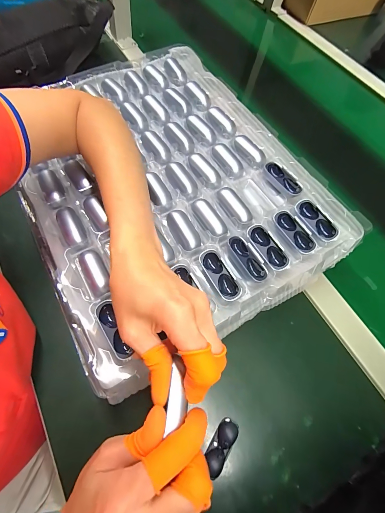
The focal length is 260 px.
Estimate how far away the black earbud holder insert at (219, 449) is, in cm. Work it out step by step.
Edge pixels: (235, 422), (210, 477)
True size ≈ 6.3 cm
Apparent size = sqrt((235 - 210)^2 + (477 - 422)^2) = 60 px
Distance = focal length * true size / apparent size = 260 * 6.3 / 60 = 27.3 cm
